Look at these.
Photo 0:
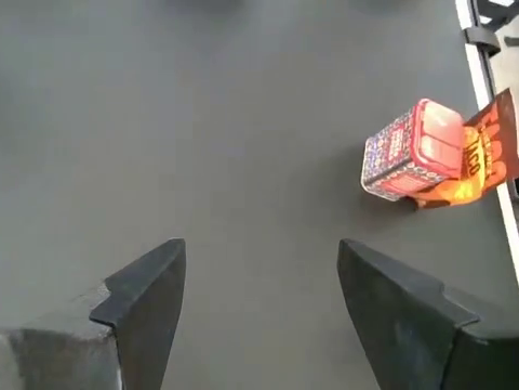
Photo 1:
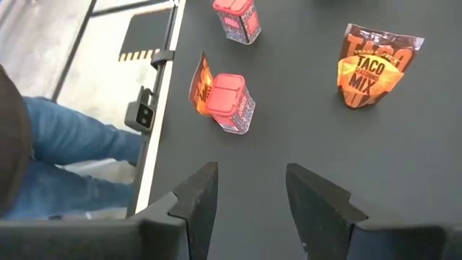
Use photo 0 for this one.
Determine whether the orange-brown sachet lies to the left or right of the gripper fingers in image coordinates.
right

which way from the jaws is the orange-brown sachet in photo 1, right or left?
right

